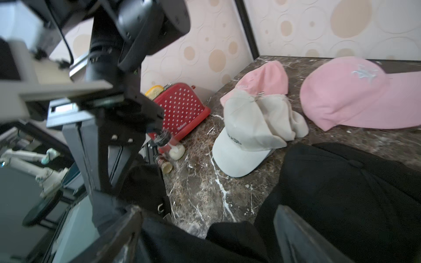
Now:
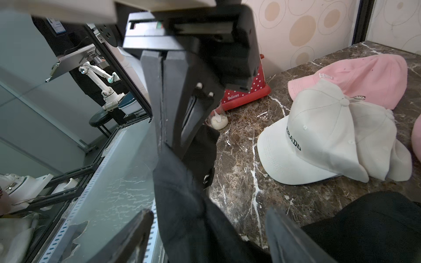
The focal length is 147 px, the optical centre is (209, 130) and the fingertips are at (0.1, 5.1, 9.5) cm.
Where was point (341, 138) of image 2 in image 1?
[257, 123]
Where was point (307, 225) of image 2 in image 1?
[266, 198]
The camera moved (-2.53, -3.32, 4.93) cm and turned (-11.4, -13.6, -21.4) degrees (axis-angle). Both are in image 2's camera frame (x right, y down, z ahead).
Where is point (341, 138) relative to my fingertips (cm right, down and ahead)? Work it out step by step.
Same point in image 1: (257, 123)
Lens distortion: small
Without the rotation = (257, 123) rotated by (11.4, 13.6, 21.4) degrees = (305, 119)
Shift in x = 305 − 341 = -36 px
Pixels from centre = 305 − 209 = 96 px
Depth = (focal length × move right − pixels from centre × move ahead) / shift = (147 × (-2.53) − 96 × 4.93) / (-36) = (-371.91 − 473.28) / (-36) = -845.19 / (-36) = 23.5 cm
Right of the camera ≈ 21.0 cm
Down from the camera ≈ 1.1 cm
Offset = (right, down, depth) − fingertips = (21.0, 1.1, 23.5) − (0.1, 5.1, 9.5) = (20.9, -4.0, 14.0) cm
Between the fingers? no
